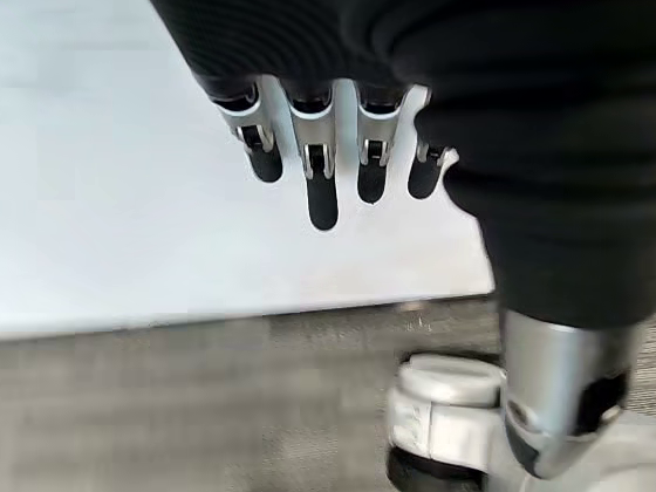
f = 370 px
| farther object (the spot at pixel x=504, y=227 | the spot at pixel x=127, y=467) | the spot at pixel x=127, y=467 |
| camera depth of the spot at pixel x=223, y=374 | 57.0 cm |
| viewer distance to the spot at pixel x=47, y=86 | 18.7 cm |
| viewer distance to the spot at pixel x=407, y=353 | 57.5 cm |
| true distance the spot at pixel x=407, y=353 to the spot at pixel x=19, y=449 | 60.9 cm |
| measured depth of the spot at pixel x=55, y=70 | 18.1 cm |
| distance camera to the spot at pixel x=19, y=449 | 55.3 cm |
